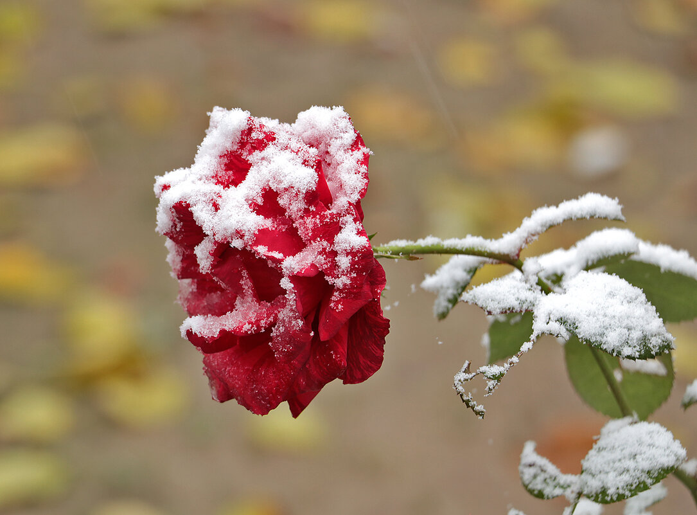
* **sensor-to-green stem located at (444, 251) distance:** 315 millimetres
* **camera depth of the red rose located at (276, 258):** 292 millimetres
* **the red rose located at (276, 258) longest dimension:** 79 millimetres
